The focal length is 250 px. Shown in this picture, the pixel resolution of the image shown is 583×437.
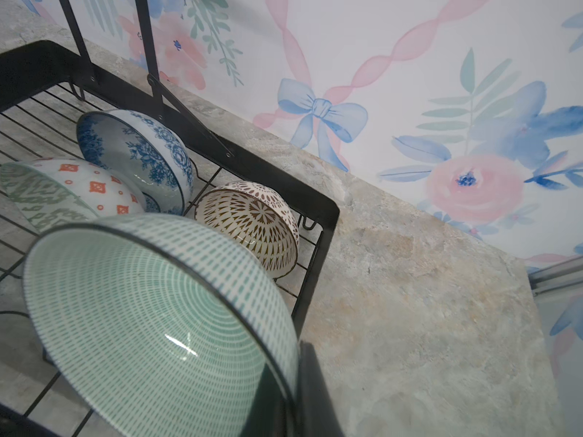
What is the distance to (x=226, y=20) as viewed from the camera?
0.334 meters

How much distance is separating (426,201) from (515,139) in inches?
5.71

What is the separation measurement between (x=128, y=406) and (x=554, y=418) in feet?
1.647

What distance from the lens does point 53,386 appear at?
204 mm

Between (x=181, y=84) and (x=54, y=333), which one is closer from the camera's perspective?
(x=54, y=333)

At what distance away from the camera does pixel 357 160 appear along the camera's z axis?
0.425 m

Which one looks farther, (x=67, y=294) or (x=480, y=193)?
(x=480, y=193)

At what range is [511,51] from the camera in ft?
0.876

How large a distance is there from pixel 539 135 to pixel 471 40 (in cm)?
15.1

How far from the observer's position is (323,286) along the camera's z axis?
32.0 cm

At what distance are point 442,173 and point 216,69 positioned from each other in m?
0.390

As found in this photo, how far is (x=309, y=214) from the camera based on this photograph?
33.1cm

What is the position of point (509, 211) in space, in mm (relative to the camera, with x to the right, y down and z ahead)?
(355, -11, 401)

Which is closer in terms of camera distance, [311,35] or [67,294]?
[67,294]

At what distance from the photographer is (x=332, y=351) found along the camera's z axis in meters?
0.285

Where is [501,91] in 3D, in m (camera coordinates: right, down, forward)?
(0.251, -0.142, 0.294)

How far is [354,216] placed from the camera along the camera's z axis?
15.47 inches
